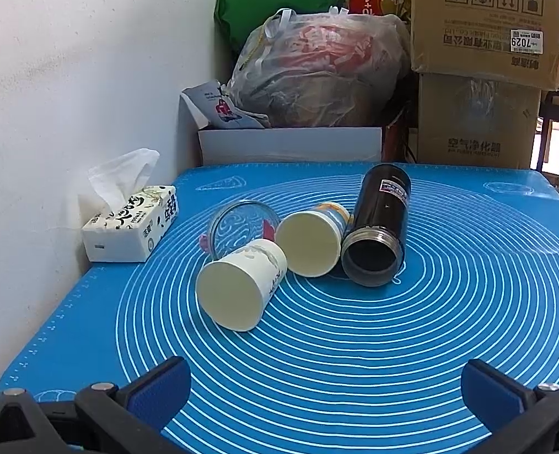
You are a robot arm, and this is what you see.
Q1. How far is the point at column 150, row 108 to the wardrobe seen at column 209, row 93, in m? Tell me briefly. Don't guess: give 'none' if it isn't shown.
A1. none

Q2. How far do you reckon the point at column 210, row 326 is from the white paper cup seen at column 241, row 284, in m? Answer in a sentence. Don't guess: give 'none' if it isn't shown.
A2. The vector from the point at column 210, row 326 to the white paper cup seen at column 241, row 284 has a length of 0.065 m.

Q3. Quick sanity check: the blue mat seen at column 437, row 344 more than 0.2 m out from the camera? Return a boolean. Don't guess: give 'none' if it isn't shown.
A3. true

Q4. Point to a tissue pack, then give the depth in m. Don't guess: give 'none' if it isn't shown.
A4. column 131, row 228, 0.473 m

